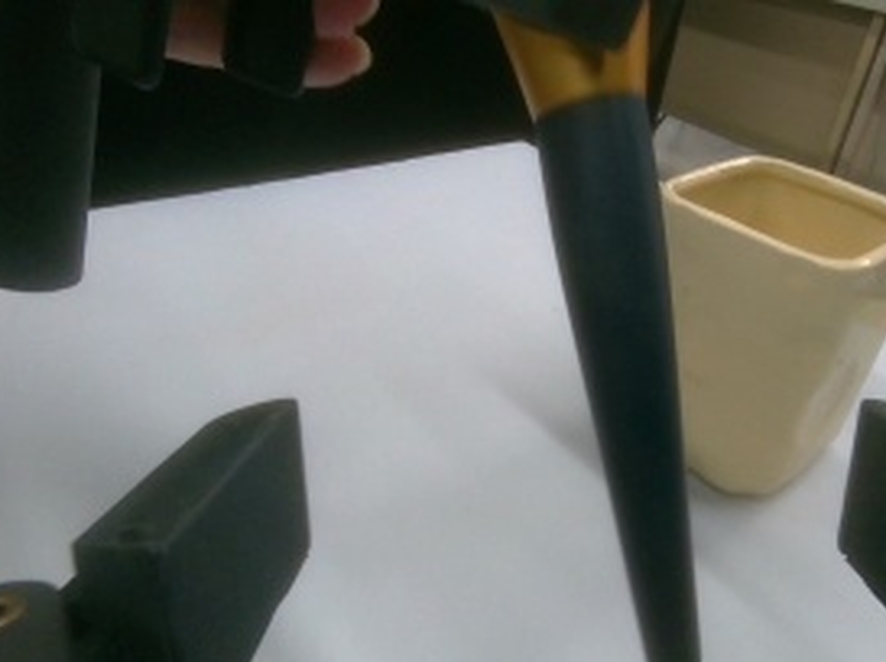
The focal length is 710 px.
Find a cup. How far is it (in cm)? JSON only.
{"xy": [764, 397], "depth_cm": 24.7}
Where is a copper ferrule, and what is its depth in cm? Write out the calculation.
Location: (569, 73)
Edges: (513, 66), (646, 58)
Size in pixels = √((646 − 513)² + (66 − 58)²) = 133 px
Real size ≈ 1.8 cm
Distance = focal length × real size / size in pixels = 710 × 1.8 / 133 = 9.6 cm
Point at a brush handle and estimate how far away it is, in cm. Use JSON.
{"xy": [592, 134], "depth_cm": 9.8}
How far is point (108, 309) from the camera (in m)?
0.349
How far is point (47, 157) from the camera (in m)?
0.139
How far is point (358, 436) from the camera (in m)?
0.294
